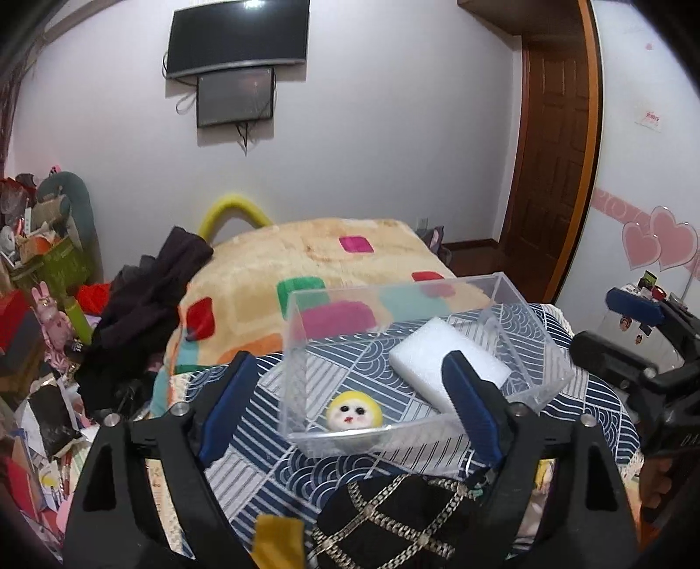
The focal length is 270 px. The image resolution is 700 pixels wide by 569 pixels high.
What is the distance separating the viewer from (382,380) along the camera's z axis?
0.270 m

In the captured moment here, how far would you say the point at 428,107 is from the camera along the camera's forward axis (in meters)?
1.415

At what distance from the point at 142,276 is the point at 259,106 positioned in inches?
38.04

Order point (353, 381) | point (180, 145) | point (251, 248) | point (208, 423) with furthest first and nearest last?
point (180, 145)
point (251, 248)
point (353, 381)
point (208, 423)

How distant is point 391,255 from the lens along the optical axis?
2.447ft

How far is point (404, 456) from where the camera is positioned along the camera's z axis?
8.03 inches

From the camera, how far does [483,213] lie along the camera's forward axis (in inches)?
80.83

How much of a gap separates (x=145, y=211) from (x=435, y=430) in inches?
64.10

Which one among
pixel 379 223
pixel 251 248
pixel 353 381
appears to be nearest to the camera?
pixel 353 381

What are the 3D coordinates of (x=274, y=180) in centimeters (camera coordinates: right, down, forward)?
(-41.8, -56.4, 136.2)

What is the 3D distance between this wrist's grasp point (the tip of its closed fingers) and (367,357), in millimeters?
174

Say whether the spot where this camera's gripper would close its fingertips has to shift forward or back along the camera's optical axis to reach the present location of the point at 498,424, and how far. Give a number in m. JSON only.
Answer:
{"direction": "back", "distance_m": 0.066}

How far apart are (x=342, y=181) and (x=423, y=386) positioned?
1.453 metres

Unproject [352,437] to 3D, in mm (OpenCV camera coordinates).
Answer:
(1, 104, 161)

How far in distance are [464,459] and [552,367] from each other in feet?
0.400

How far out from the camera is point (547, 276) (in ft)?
5.505

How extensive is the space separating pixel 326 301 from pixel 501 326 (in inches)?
8.56

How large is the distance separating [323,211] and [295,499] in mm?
1533

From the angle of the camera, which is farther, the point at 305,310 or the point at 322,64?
the point at 322,64

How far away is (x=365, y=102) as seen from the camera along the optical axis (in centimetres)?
128.8

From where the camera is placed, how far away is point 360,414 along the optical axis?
0.672 feet

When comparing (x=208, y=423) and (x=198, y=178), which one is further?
(x=198, y=178)

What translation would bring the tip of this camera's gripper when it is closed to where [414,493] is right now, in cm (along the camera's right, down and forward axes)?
(4.4, 11.1, 1.0)

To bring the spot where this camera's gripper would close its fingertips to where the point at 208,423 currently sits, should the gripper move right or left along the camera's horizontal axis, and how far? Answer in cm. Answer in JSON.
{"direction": "left", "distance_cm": 4.3}

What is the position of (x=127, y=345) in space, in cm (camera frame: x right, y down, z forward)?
(-52.4, 14.8, 45.6)

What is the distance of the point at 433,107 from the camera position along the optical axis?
1422 mm

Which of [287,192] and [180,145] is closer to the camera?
[180,145]
